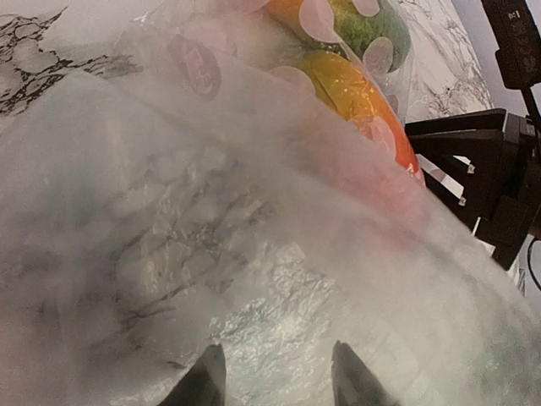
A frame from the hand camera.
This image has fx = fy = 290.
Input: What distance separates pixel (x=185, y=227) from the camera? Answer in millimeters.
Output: 118
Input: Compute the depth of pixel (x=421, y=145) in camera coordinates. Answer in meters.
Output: 0.156
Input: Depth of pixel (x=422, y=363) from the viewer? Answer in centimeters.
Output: 19.7
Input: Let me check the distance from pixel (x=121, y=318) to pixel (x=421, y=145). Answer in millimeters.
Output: 183
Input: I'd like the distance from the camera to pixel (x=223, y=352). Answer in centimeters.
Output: 12.1
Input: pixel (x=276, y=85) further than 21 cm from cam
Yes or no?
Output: no
